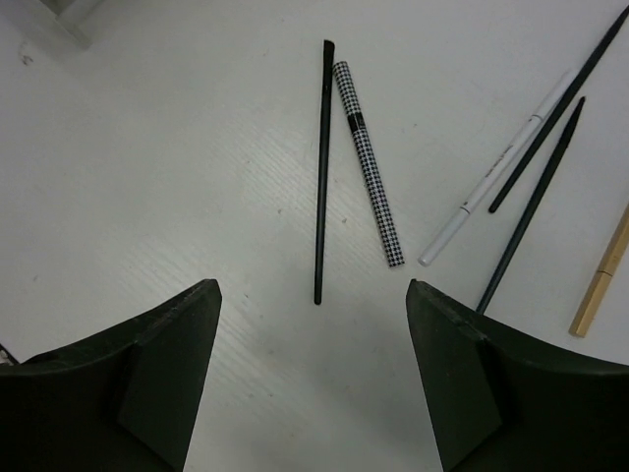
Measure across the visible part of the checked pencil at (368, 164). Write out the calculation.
Actual size ~ 12.7 cm
Edges: (339, 62), (397, 265)
Size in the image = sqrt((397 - 339)**2 + (265 - 62)**2) = 211 px
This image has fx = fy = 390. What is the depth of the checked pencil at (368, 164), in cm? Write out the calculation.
Distance = focal length * actual size / size in the image = 390 * 12.7 / 211 = 23.5 cm
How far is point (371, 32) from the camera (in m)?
0.243
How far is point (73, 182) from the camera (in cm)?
23.8
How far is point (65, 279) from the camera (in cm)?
23.2
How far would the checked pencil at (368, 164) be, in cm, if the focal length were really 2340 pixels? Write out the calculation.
Distance = focal length * actual size / size in the image = 2340 * 12.7 / 211 = 140.8 cm
